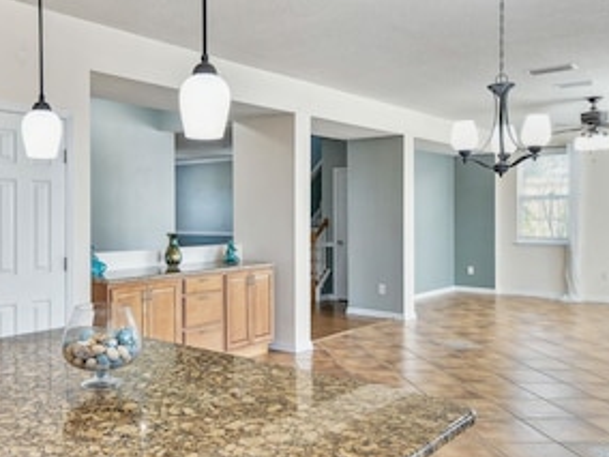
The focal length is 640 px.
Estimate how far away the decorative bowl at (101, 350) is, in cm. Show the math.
Endpoints: (101, 304), (101, 388)
Actual span ≈ 23.5 cm
Apparent span = 388 − 304 = 84 px
Distance from the camera = focal length × actual span / apparent span = 640 × 23.5 / 84 = 179.0 cm
